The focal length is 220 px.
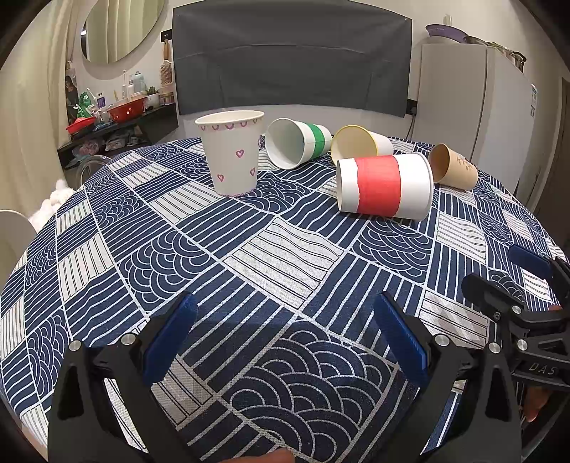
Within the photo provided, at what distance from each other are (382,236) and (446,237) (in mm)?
85

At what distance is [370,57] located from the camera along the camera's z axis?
73.4 cm

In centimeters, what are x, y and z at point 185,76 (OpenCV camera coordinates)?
(-46.5, -73.0, 76.2)

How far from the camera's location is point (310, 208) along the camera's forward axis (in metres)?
0.225

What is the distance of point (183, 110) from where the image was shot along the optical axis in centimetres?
87.3

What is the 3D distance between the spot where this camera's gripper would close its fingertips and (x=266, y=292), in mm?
22

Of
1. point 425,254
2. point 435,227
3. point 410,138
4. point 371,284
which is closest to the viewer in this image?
point 371,284

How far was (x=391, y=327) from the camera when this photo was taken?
0.087 m

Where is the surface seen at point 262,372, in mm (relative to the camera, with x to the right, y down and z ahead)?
(-12, 79, 104)

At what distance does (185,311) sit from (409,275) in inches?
6.43

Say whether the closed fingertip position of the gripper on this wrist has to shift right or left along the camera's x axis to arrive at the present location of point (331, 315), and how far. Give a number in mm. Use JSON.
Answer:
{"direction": "right", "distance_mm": 31}

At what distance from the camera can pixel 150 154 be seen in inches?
15.39

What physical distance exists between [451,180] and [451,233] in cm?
13.3

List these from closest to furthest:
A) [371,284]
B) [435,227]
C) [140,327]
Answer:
[140,327] < [371,284] < [435,227]

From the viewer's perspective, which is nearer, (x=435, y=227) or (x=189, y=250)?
(x=189, y=250)

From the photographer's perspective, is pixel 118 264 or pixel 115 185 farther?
pixel 115 185

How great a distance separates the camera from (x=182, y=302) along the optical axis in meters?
0.094

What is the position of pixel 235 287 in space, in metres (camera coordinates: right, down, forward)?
(-0.035, 0.039, 0.150)

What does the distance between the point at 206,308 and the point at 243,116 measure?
0.702ft

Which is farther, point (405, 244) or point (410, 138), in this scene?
point (410, 138)

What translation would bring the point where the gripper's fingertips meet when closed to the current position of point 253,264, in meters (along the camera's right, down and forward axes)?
(-0.024, -0.010, 0.037)

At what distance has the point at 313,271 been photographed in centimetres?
16.2

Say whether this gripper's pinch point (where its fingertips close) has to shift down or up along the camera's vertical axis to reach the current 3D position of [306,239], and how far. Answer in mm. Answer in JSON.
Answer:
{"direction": "up", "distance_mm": 28}

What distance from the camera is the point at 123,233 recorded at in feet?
0.628

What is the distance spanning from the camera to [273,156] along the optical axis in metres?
0.314

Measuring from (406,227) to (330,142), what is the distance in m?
0.189

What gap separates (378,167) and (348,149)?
0.117 m
